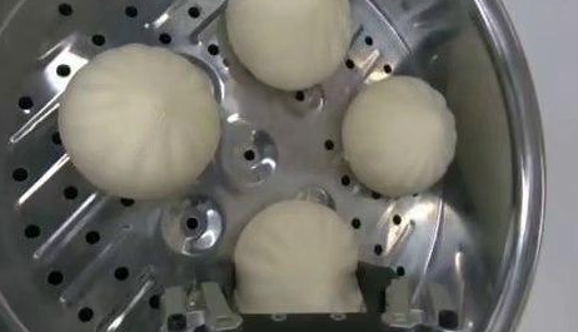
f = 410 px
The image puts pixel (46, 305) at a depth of 18.8 cm.
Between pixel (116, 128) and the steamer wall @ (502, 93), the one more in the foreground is pixel (116, 128).
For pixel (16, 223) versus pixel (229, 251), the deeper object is pixel (229, 251).
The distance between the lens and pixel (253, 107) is 24.8 cm.
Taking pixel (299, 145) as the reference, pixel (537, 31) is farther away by 17.8 cm.
